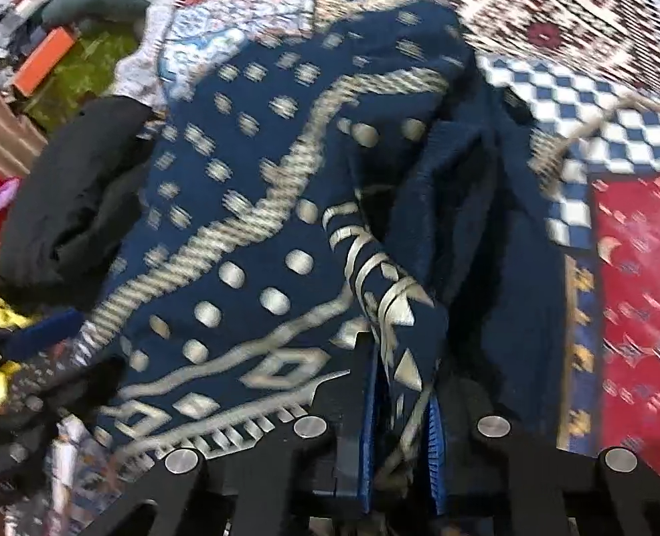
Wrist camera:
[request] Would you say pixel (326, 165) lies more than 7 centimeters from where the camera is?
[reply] yep
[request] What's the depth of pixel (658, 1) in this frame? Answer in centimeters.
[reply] about 24.1 centimeters
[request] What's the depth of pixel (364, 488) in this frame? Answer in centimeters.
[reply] about 6.5 centimeters
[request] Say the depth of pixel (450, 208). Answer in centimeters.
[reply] about 13.2 centimeters
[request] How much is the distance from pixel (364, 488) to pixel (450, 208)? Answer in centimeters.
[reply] about 9.6 centimeters
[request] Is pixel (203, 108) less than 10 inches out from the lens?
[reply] yep
